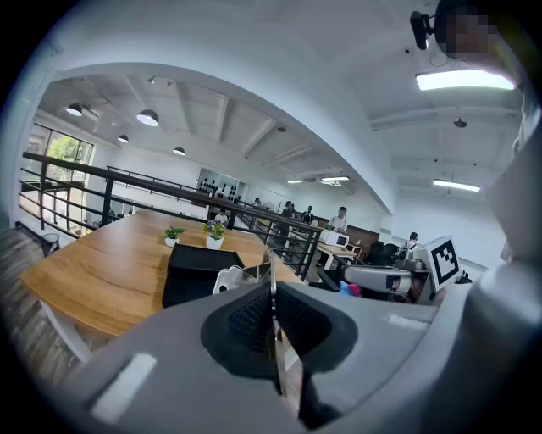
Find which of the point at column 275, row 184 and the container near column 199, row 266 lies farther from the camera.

The point at column 275, row 184 is further.

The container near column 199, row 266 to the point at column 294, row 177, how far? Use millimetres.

My estimate is 6066 mm.

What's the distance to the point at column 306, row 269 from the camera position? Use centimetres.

Depth: 186.1 cm.

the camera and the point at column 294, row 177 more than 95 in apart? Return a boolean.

True

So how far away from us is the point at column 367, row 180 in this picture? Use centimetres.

212.4 cm.

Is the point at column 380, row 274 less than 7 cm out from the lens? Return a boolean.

False

